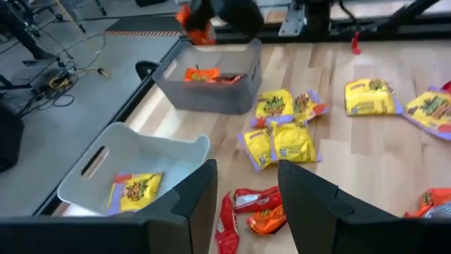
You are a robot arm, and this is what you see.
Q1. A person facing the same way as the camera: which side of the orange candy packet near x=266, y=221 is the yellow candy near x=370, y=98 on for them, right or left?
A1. Right

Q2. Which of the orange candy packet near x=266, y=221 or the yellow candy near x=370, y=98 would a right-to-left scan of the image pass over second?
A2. The orange candy packet

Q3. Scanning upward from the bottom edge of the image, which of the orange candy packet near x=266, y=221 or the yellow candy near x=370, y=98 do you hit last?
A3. The yellow candy

